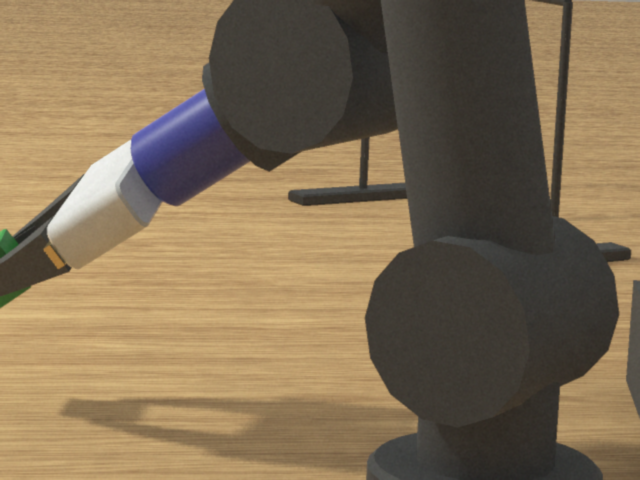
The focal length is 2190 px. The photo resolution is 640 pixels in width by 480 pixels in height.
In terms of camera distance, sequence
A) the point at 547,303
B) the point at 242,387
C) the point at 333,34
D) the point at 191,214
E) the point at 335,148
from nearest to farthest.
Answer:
the point at 547,303 → the point at 333,34 → the point at 242,387 → the point at 191,214 → the point at 335,148

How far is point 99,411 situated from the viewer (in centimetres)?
146.2

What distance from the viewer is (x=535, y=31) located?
390.3 cm

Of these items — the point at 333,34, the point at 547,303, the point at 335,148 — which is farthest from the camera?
the point at 335,148

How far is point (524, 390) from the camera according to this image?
1.201 metres

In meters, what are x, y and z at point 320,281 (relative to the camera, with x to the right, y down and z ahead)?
(0.000, 0.035, 1.872)

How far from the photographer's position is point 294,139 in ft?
4.338

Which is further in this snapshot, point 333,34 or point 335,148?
point 335,148

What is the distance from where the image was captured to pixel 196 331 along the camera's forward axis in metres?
1.684

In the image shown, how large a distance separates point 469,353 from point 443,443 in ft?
0.217

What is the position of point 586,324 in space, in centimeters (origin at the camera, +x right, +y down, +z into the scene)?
(15.1, 4.8, 123.8)

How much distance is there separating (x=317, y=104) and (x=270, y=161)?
75mm

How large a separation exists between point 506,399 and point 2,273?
38.2 centimetres

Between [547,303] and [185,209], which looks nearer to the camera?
[547,303]

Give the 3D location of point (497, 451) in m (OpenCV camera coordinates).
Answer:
(0.100, 0.119, 1.230)

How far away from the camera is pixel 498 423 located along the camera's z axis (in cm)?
122.7

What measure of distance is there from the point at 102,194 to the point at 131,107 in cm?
145.6

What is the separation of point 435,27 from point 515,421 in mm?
225

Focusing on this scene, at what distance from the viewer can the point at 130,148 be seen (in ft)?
4.587

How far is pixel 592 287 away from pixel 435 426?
11.9 cm

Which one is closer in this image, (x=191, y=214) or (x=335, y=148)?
(x=191, y=214)

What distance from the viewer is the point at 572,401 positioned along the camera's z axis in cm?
153.6

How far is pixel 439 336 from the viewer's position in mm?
1210
